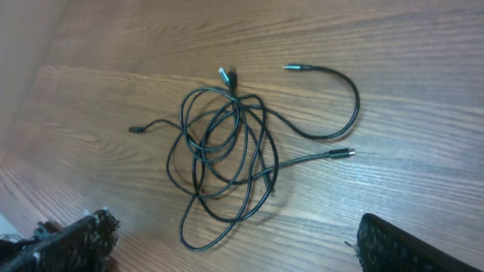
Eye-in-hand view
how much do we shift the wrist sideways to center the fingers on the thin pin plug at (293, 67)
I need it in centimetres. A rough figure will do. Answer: right: 8
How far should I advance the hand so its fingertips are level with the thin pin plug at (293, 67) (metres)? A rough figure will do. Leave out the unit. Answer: 0.30
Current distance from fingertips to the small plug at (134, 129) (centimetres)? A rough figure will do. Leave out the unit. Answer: 44
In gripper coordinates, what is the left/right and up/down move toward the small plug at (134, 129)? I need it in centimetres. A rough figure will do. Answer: left: 21; down: 12
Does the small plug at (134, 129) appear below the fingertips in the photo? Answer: no
